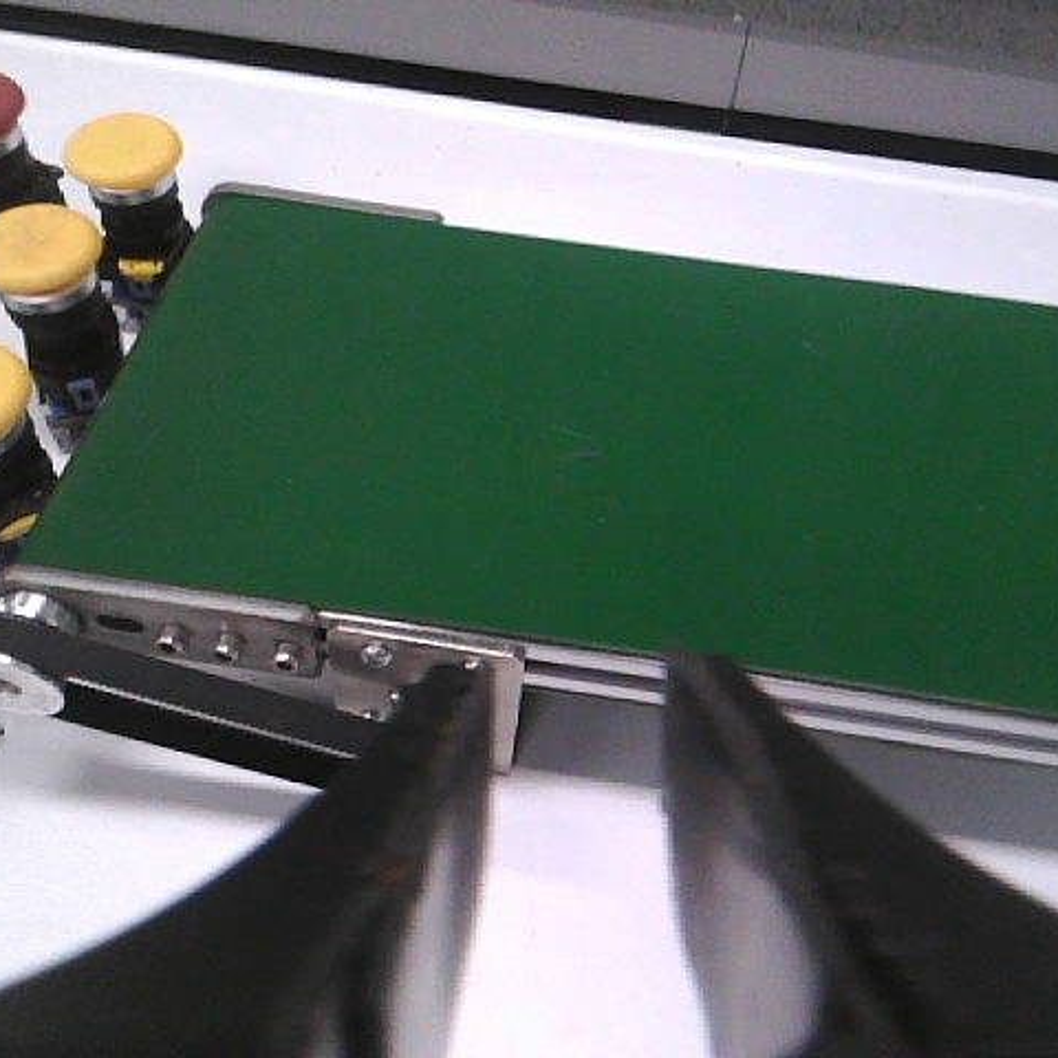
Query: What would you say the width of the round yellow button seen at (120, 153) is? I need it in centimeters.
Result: Around 3.7 cm across.
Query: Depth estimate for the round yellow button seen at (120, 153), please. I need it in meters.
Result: Somewhere near 0.365 m.
